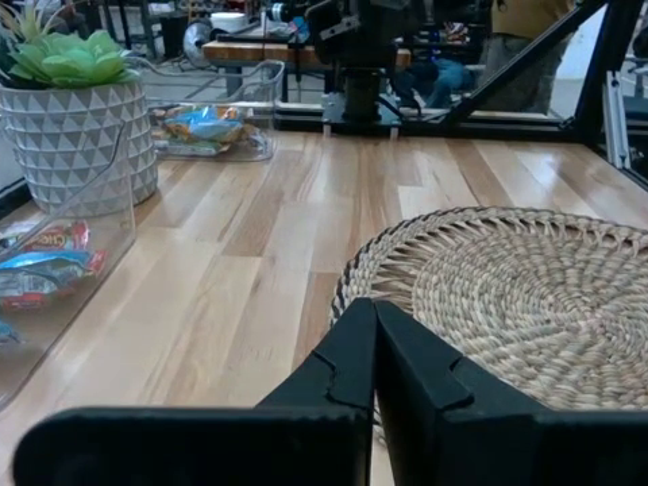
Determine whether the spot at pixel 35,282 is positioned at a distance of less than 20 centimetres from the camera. no
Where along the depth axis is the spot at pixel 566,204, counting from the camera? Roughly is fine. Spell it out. fifty centimetres
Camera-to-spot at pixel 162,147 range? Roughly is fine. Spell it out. sixty-two centimetres
